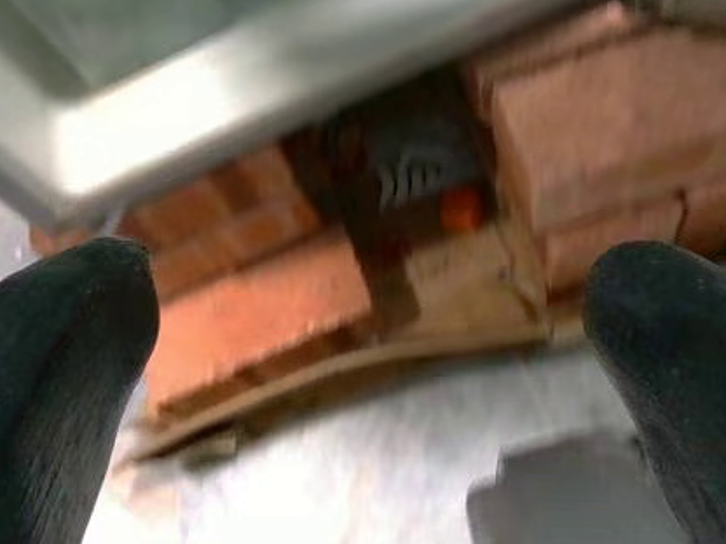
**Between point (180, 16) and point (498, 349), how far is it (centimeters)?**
Measured point to point, point (498, 349) and point (180, 16) are 35.0 centimeters apart.

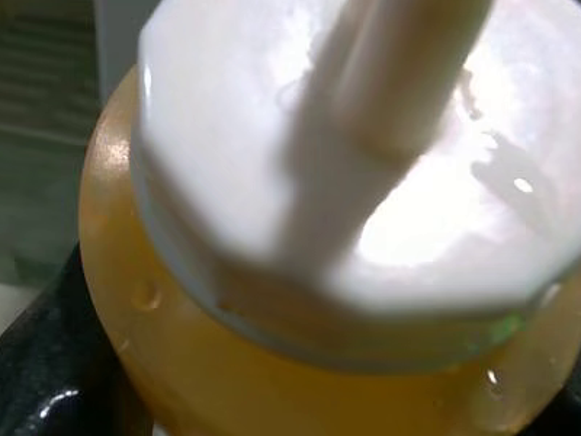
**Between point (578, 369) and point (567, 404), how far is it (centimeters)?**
Measured point to point, point (567, 404) and point (578, 369) are 0.4 centimeters apart.

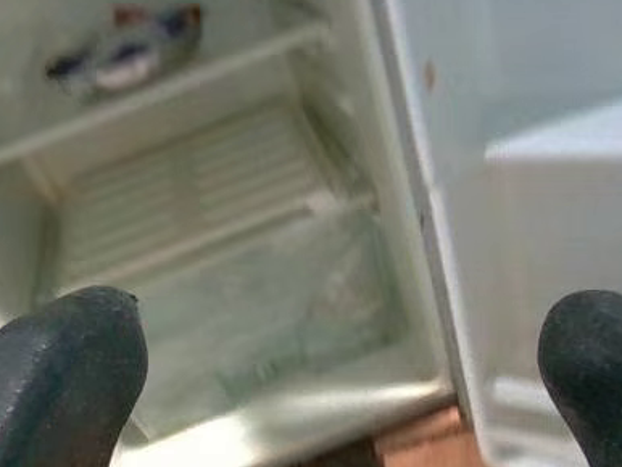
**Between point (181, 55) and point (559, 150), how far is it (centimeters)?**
Measured point to point, point (559, 150) and point (181, 55) are 33.7 centimeters apart.

